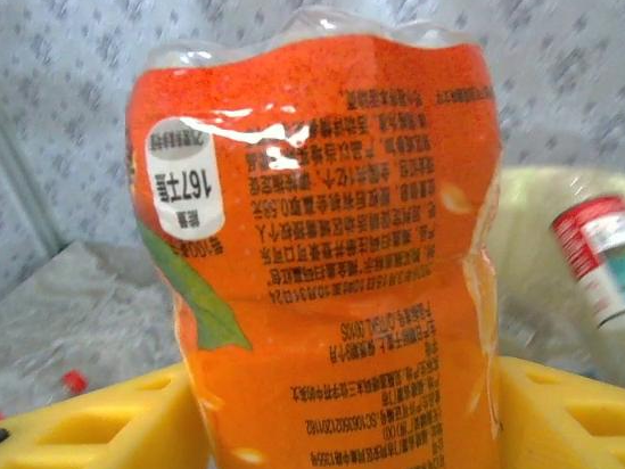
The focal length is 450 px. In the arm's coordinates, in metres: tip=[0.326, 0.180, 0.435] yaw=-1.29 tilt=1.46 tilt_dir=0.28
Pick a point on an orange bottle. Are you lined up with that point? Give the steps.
Orange bottle: at (314, 177)
Spot straight below the gripper: (350, 380)
Offset right in the image ~ -0.002 m
Offset up in the image ~ -0.011 m, ignoring height (the point only appears above the landing spot because of the viewpoint)
Image right, in the arm's axes = (cos(yaw), sin(yaw)) = (cos(-1.29), sin(-1.29)) = (0.277, -0.961)
Image up, in the arm's axes = (-sin(yaw), cos(yaw)) = (0.961, 0.277)
Move = offset right * image right + offset up * image up = -0.002 * (0.277, -0.961) + (-0.011) * (0.961, 0.277) = (-0.011, -0.001) m
New position = tip + move = (0.326, 0.180) + (-0.011, -0.001) = (0.315, 0.179) m
Distance to move = sqrt((-0.011)**2 + (-0.001)**2) = 0.011 m
Lined up (within 0.02 m)? 0.011 < 0.02, so yes
